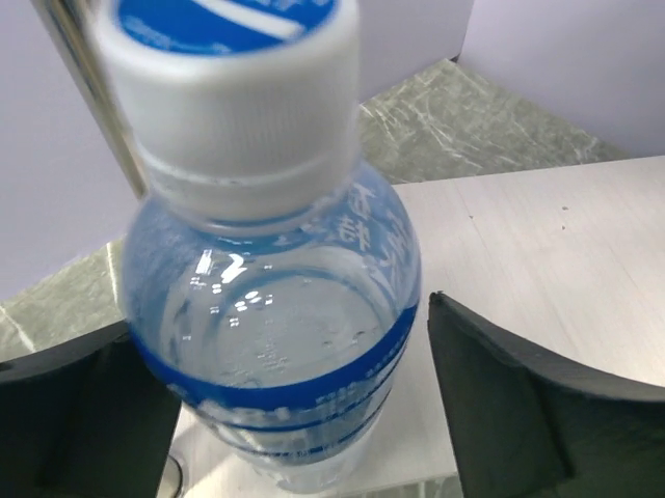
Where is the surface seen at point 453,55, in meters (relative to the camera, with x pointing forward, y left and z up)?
(0.563, -0.171, 0.274)

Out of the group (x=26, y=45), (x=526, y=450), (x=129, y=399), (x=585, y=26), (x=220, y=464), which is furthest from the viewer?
(x=585, y=26)

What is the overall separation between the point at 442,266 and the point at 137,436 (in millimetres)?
214

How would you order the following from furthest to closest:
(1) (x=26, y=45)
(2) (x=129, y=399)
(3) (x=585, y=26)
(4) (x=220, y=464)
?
(3) (x=585, y=26) → (1) (x=26, y=45) → (4) (x=220, y=464) → (2) (x=129, y=399)

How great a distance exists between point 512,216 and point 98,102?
27.2 centimetres

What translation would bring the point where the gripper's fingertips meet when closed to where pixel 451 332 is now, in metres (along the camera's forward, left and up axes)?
(-0.026, -0.043, -0.007)

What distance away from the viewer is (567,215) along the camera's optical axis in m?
0.301

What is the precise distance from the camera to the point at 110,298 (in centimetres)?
32.7

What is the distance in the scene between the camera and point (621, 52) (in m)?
0.426

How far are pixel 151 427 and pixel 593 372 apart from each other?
108mm

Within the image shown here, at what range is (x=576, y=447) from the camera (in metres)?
0.061

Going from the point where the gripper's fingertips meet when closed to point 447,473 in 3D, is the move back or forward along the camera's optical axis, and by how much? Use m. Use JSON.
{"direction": "forward", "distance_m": 0.052}

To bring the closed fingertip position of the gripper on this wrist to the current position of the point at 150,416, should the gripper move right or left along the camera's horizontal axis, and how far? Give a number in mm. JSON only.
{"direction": "left", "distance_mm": 43}

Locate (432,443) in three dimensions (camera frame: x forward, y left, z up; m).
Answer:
(0.208, -0.052, -0.099)

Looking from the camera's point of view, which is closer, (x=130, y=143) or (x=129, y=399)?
(x=129, y=399)

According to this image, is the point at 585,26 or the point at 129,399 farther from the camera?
the point at 585,26

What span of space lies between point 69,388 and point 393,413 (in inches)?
6.89

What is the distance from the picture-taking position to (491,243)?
0.285 meters

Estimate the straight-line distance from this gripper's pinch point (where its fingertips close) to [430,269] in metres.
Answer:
0.142

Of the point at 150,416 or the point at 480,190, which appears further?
the point at 480,190

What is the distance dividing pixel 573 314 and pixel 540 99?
36.9 cm

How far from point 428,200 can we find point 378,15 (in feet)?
0.786

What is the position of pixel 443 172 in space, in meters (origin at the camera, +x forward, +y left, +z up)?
(0.418, -0.115, 0.081)

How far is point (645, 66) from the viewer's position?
0.418 metres

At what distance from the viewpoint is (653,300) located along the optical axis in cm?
26.0

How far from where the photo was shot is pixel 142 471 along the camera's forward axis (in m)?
0.105

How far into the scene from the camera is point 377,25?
0.429m
